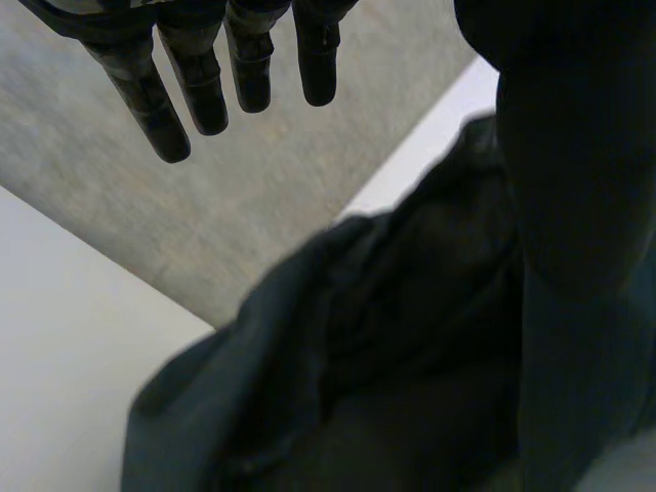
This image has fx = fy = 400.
Along the camera's viewing axis, the surface at [214, 228] is 0.537 metres out.
The surface at [30, 187] has a depth from the camera of 0.472 metres.
The range from the camera to the surface at [63, 215] is 0.488 metres.
Looking through the camera, the surface at [234, 119] is about 0.504 metres away.
